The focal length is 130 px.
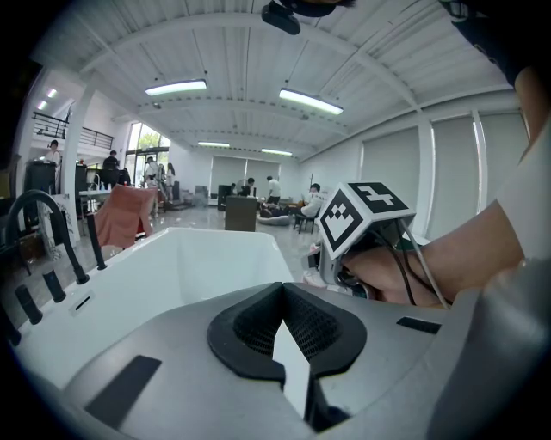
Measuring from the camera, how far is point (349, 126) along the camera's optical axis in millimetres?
2734

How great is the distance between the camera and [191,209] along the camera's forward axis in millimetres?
4467

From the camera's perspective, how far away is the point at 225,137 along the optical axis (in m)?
3.98

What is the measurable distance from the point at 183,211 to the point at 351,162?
5.39 meters

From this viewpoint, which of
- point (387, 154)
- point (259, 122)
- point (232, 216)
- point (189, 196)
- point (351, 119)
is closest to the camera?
point (232, 216)

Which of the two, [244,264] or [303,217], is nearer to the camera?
[244,264]

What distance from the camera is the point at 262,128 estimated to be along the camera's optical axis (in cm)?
354.7

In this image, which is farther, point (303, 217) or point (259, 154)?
point (259, 154)

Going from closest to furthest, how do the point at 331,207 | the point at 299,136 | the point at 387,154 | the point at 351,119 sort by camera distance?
1. the point at 331,207
2. the point at 387,154
3. the point at 351,119
4. the point at 299,136

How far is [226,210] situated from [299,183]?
445.4 cm

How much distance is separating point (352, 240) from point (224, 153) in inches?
237.14

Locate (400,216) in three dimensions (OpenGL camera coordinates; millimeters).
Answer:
(124, 4, -105)

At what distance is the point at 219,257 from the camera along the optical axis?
0.79 metres

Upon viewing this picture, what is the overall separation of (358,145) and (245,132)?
3495 millimetres

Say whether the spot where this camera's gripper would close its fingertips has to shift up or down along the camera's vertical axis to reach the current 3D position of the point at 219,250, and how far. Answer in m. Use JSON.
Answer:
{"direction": "down", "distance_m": 0.147}

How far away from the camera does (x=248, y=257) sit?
827 millimetres

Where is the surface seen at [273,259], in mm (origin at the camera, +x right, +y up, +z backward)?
(-28, -192, -619)

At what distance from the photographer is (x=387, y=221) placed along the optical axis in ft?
0.36

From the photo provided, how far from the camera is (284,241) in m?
2.43

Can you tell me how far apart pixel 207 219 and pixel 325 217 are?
371.7 centimetres

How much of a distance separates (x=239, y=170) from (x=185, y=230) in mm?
5009

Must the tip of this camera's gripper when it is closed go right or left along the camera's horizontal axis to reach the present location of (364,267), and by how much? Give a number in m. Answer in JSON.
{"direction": "right", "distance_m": 0.107}

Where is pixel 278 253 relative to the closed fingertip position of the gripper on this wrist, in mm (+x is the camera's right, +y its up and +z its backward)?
(-10, -114, -515)

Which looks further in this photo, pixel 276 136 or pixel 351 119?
pixel 276 136

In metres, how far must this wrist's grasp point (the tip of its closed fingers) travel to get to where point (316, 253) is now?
0.11

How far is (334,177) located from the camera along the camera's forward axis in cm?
375.9

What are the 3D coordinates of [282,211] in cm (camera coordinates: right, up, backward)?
(11.0, 22.9, -376.4)
